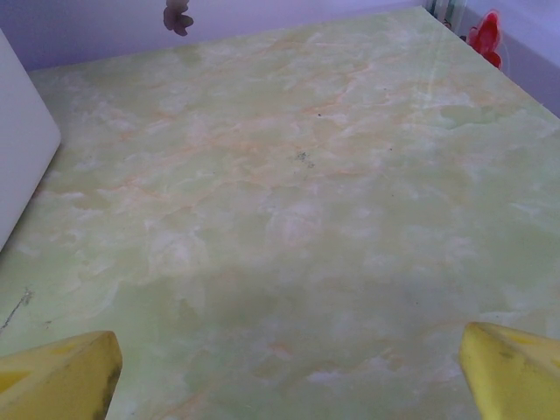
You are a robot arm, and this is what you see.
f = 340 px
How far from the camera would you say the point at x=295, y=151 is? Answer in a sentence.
Relative to the camera, the point at x=295, y=151 sits at a depth of 245 millimetres.
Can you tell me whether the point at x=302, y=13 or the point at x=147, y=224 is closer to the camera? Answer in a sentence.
Of the point at x=302, y=13 and the point at x=147, y=224, nearest the camera position is the point at x=147, y=224.
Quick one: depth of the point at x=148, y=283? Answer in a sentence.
The point at x=148, y=283 appears at a camera distance of 184 millimetres.
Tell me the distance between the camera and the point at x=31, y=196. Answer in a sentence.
From the lens, the point at x=31, y=196 is about 236 millimetres away.
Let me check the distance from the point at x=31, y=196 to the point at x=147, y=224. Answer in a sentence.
A string stretched from the point at x=31, y=196 to the point at x=147, y=224 would measure 96 millimetres.
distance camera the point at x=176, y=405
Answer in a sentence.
Measured from the camera, the point at x=176, y=405 is 144 millimetres away.
